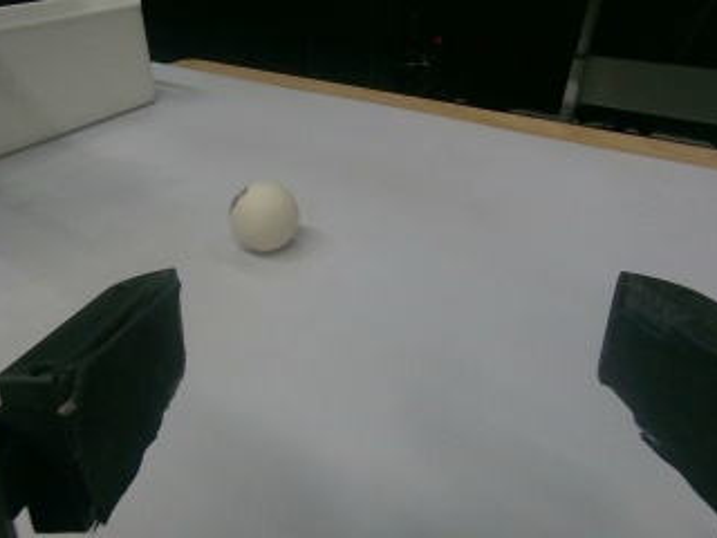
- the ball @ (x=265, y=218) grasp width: 38 mm.
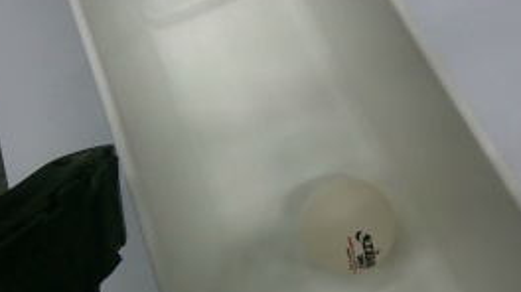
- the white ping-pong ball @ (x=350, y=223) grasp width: 38 mm.
